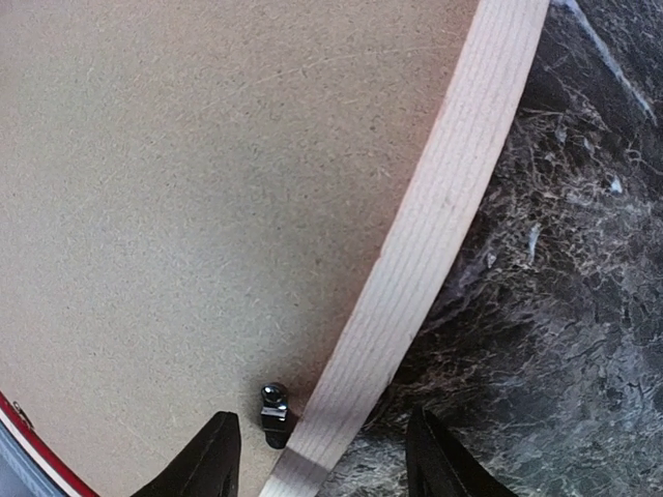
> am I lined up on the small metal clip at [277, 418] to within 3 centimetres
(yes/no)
Yes
